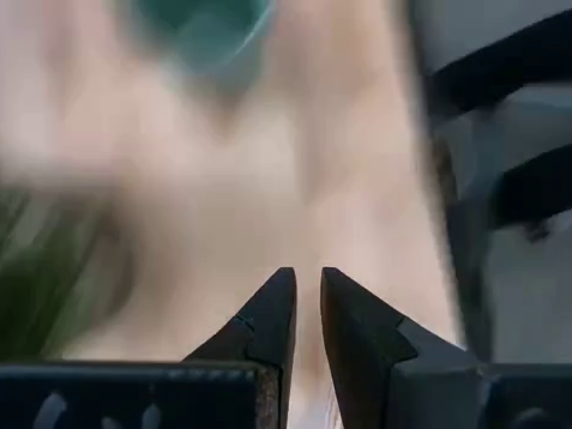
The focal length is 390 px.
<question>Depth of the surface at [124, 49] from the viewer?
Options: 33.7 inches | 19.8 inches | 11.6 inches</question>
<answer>11.6 inches</answer>
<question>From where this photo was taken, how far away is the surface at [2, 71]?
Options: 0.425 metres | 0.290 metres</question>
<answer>0.290 metres</answer>
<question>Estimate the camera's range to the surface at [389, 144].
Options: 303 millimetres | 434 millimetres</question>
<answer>303 millimetres</answer>
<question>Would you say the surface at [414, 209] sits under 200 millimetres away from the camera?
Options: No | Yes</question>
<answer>No</answer>
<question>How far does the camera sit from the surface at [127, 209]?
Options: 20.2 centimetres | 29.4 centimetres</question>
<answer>29.4 centimetres</answer>
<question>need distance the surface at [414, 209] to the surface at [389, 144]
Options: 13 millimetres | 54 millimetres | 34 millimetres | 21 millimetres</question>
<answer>54 millimetres</answer>
